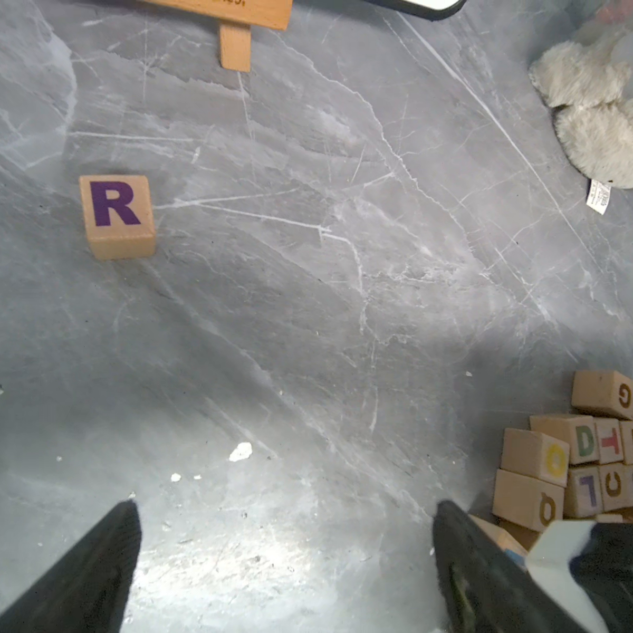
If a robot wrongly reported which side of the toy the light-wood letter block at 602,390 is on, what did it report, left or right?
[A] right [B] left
[B] left
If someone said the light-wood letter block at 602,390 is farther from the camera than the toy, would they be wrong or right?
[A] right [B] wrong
[A] right
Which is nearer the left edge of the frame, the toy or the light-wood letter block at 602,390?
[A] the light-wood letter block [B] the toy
[B] the toy
